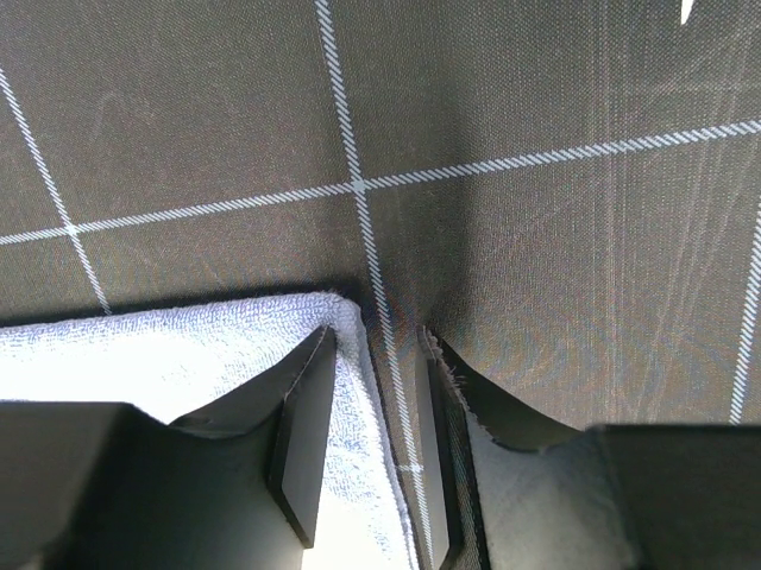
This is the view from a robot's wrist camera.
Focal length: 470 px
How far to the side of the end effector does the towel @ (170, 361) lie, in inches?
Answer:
2.9 in left.
